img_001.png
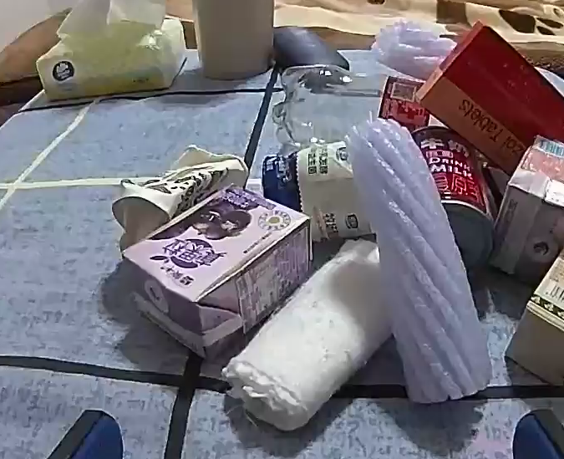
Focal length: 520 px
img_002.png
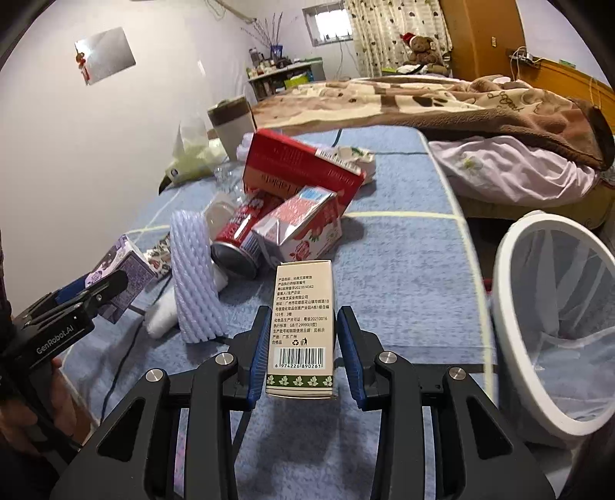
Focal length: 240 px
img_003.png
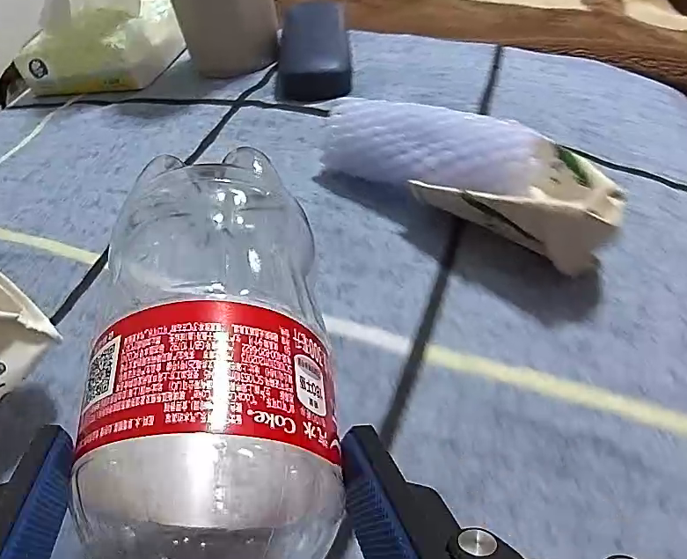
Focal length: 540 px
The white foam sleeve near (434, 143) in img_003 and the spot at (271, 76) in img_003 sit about 19.0 centimeters from each other.
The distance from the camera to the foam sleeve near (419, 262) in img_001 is 18.1 centimeters.
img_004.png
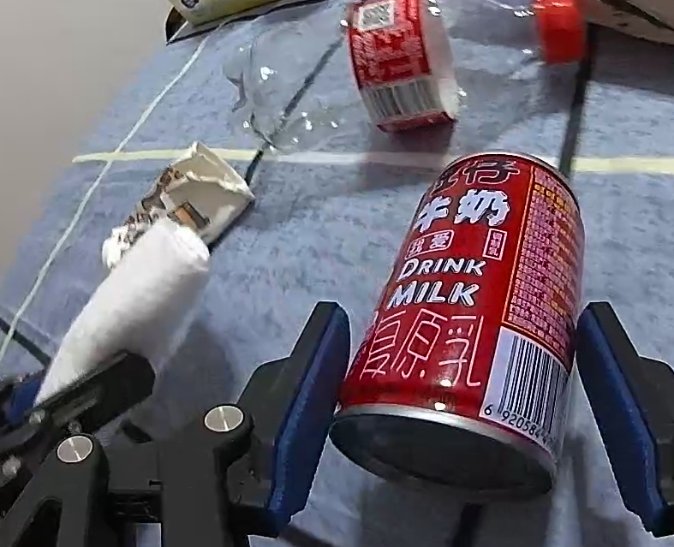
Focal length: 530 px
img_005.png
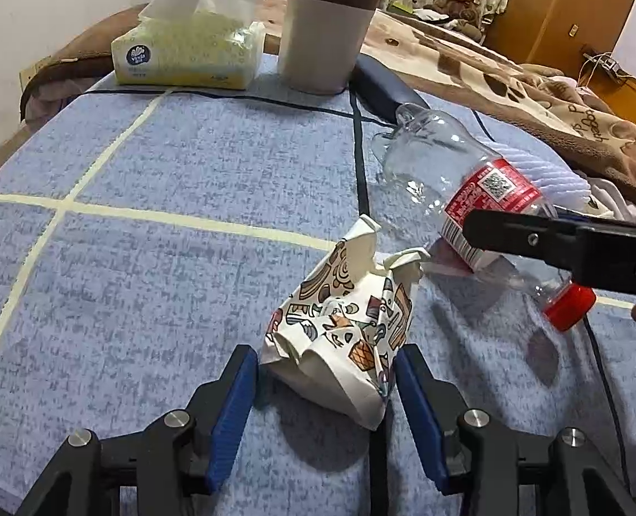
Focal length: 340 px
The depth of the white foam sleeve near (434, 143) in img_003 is 24.2 centimeters.
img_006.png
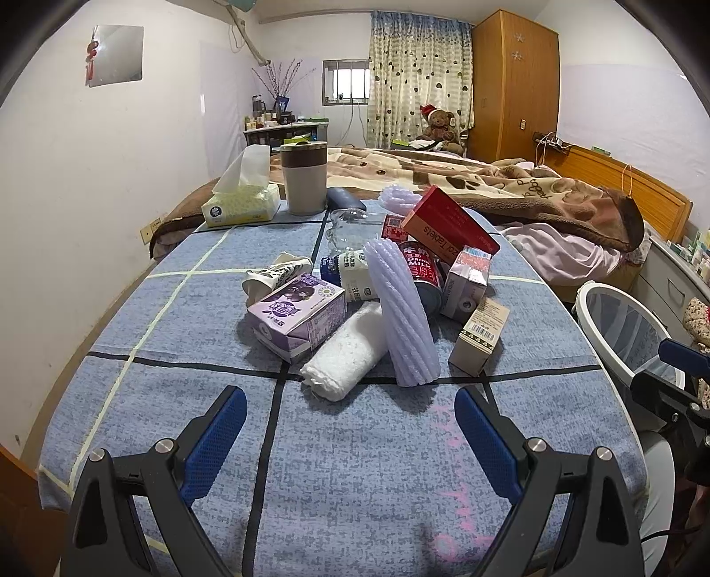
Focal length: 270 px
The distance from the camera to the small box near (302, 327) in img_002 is 10.5 centimeters.
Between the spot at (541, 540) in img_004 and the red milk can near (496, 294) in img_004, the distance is 7.3 centimeters.
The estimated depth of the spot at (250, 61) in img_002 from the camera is 189.8 centimeters.
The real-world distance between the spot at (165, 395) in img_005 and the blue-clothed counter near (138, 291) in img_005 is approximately 4.7 centimeters.
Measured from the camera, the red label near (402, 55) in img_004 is 18.4 centimeters away.
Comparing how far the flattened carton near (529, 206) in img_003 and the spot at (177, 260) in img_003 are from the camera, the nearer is the spot at (177, 260) in img_003.
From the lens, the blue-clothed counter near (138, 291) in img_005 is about 13.1 centimeters away.
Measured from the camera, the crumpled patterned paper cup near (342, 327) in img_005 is 11.2 centimeters away.
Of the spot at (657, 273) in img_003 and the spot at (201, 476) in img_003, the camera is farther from the spot at (657, 273) in img_003.
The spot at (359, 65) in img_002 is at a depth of 186.6 centimeters.
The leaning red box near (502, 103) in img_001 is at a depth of 26.3 centimeters.
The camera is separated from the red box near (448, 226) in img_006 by 26.7 centimeters.
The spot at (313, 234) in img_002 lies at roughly 19.7 centimeters from the camera.
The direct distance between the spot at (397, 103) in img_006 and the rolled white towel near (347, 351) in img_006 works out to 277.7 centimeters.
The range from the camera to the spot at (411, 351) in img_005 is 11.0 centimeters.
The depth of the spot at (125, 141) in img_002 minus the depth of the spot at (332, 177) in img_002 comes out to 76.9 centimeters.
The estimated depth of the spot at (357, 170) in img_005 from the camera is 22.2 centimeters.
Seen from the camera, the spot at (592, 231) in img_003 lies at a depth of 20.7 centimeters.
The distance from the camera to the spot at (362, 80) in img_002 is 120.2 centimeters.
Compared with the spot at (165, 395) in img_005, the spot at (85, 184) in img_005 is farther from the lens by 5.5 centimeters.
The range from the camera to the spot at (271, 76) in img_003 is 38.2 centimeters.
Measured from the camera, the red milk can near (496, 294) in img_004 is 10.4 centimeters away.
